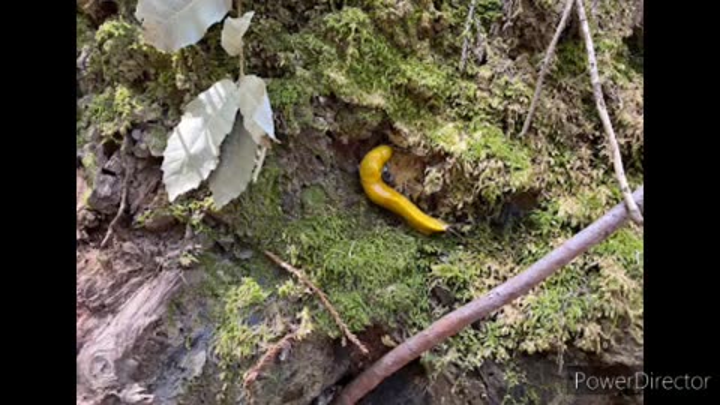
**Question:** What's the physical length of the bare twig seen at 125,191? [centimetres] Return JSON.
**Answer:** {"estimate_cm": 11.3}

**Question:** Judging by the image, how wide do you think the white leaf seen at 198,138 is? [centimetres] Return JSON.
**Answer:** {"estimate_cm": 4.4}

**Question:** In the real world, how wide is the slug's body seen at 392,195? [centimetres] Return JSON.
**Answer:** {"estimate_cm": 2.2}

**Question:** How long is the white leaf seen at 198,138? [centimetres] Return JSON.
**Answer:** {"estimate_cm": 12.0}

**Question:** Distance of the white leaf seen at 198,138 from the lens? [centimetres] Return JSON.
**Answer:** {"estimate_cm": 80.3}

